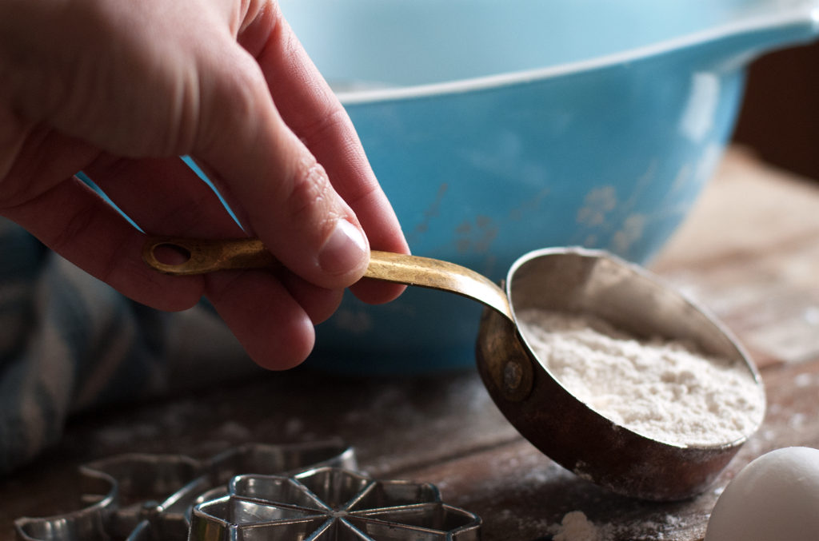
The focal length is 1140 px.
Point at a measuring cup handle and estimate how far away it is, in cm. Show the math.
Location: (375, 270)
Endpoints: (142, 247), (503, 293)
Apparent size = √((503 − 142)² + (293 − 247)²) = 364 px
Real size ≈ 8.8 cm
Distance = focal length × real size ÷ apparent size = 1140 × 8.8 ÷ 364 = 27.6 cm
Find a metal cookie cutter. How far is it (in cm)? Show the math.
Location: (331, 509)
Endpoints: (193, 509), (478, 519)
Apparent size = √((478 − 193)² + (519 − 509)²) = 285 px
Real size ≈ 7.0 cm
Distance = focal length × real size ÷ apparent size = 1140 × 7.0 ÷ 285 = 28.0 cm
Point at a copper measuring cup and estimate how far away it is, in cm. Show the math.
Location: (525, 371)
Endpoints: (152, 238), (747, 435)
Apparent size = √((747 − 152)² + (435 − 238)²) = 627 px
Real size ≈ 15.8 cm
Distance = focal length × real size ÷ apparent size = 1140 × 15.8 ÷ 627 = 28.7 cm
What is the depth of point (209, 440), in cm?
35.6
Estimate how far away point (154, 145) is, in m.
0.244
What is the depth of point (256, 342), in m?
0.292
